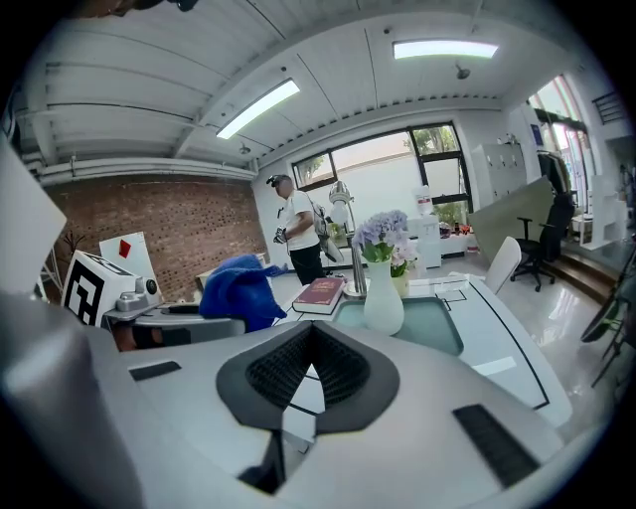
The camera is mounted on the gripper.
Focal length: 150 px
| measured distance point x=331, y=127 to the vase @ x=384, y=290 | 3.15 metres. |
